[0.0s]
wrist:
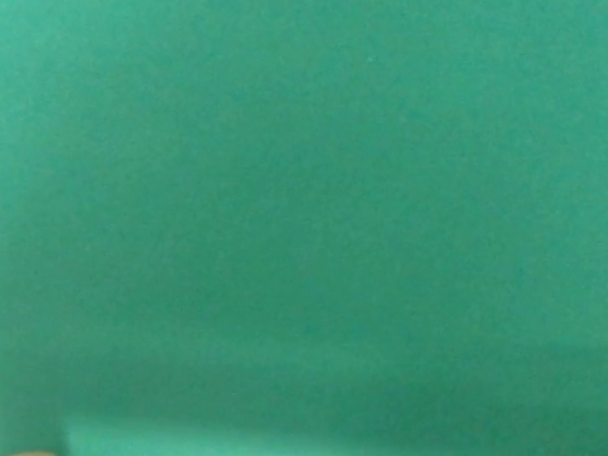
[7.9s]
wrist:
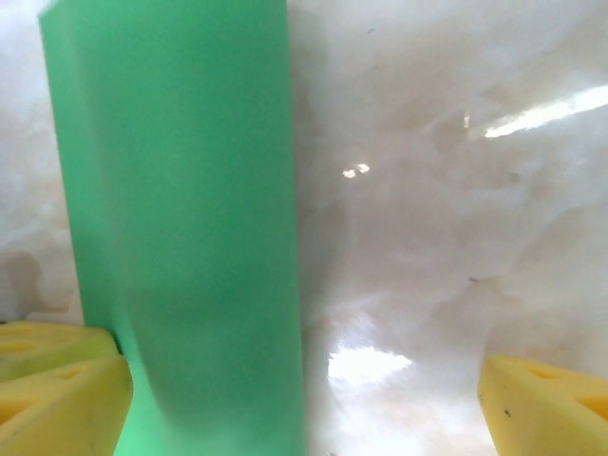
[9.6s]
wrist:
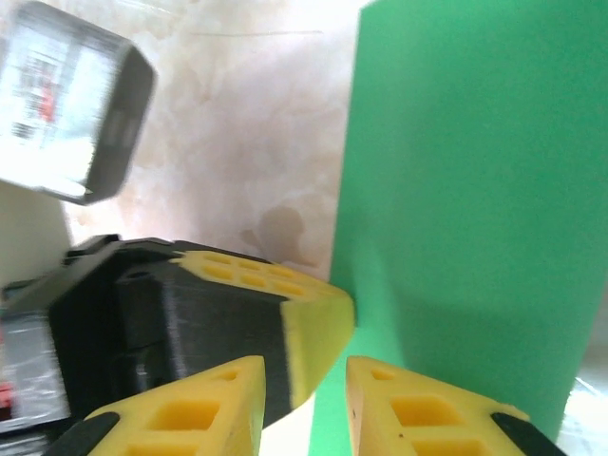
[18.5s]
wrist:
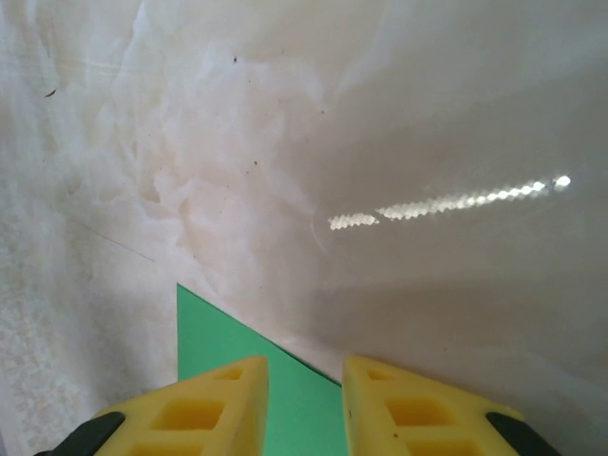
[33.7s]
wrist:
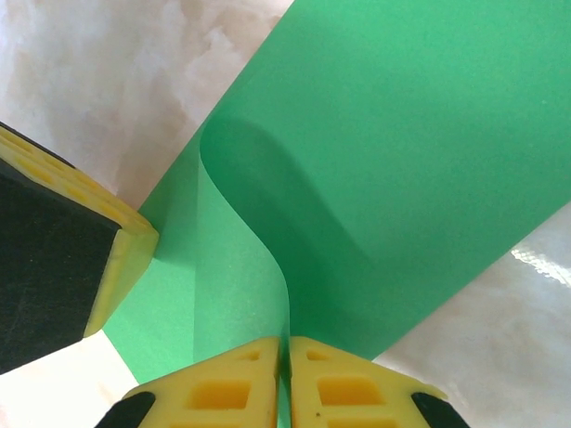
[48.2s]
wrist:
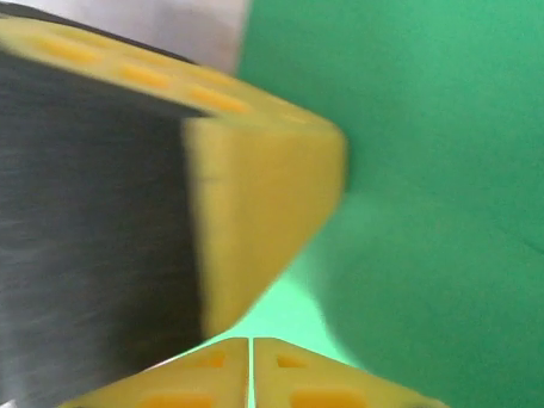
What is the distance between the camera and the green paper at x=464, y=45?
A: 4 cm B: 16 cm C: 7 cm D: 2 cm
C: 7 cm
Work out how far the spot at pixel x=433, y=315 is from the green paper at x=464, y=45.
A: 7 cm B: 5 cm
B: 5 cm
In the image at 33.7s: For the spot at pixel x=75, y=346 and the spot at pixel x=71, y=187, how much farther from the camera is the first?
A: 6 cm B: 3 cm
A: 6 cm
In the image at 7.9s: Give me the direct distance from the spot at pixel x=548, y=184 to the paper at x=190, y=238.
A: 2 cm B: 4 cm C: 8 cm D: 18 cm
C: 8 cm
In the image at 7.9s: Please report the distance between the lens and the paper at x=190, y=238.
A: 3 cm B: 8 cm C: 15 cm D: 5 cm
B: 8 cm
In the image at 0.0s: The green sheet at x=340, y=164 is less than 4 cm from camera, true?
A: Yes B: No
B: No
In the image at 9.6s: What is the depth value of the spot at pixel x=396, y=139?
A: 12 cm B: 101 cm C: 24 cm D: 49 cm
A: 12 cm
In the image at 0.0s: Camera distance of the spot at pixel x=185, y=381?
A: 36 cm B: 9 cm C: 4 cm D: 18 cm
B: 9 cm
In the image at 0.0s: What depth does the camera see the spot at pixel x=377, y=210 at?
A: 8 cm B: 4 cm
A: 8 cm
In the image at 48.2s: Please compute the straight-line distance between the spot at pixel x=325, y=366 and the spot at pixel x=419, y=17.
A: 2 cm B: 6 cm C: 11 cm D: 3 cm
B: 6 cm
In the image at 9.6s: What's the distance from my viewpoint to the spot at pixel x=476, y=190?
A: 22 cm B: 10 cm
B: 10 cm
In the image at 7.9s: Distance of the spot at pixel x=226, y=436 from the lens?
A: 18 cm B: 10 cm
B: 10 cm
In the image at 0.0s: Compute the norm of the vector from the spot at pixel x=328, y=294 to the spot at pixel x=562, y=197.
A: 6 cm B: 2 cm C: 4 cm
C: 4 cm
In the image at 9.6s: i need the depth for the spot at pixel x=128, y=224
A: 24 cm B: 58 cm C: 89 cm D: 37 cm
A: 24 cm
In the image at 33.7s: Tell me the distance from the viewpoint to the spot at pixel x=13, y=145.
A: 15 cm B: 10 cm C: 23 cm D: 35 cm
B: 10 cm
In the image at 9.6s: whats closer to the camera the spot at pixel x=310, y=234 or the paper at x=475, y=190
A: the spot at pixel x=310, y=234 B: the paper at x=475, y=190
B: the paper at x=475, y=190
